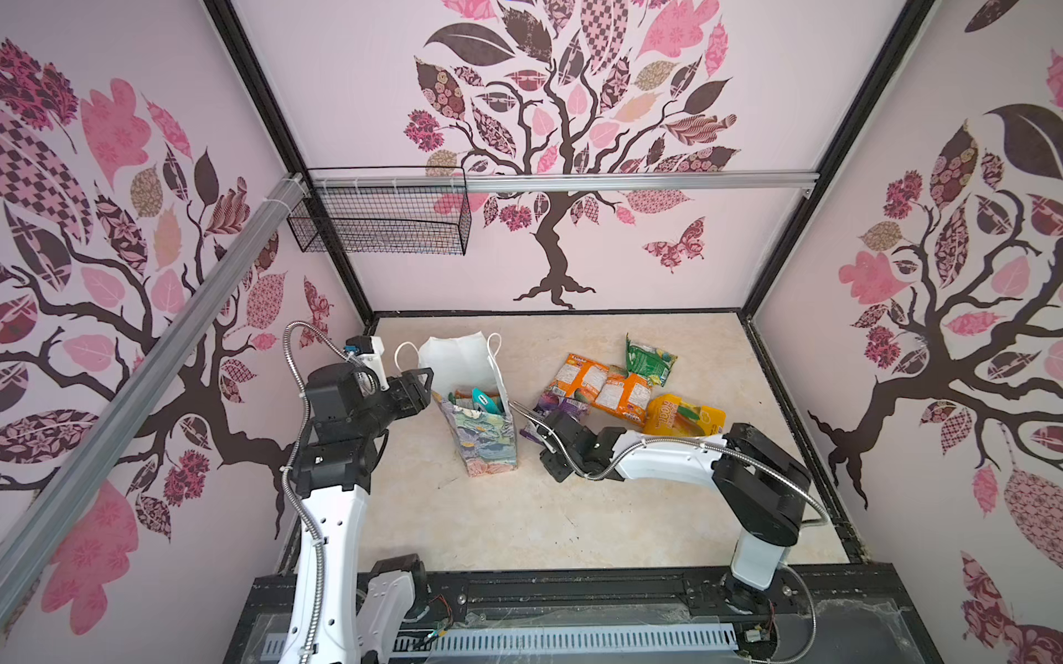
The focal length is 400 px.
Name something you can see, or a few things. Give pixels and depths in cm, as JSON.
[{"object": "teal snack bag", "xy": [480, 398], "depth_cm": 81.7}, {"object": "orange chips snack bag", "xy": [459, 398], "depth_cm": 95.2}, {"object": "floral paper bag white handles", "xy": [473, 402], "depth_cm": 82.3}, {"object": "green snack bag", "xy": [655, 364], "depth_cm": 106.2}, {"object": "white slotted cable duct", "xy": [715, 637], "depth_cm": 72.1}, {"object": "black wire basket", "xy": [375, 221], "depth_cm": 122.8}]
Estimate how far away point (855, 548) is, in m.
0.839
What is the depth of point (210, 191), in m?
0.682
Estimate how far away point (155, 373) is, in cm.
54.9
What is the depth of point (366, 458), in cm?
50.5
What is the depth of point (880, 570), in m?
0.796
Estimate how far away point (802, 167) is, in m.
0.957
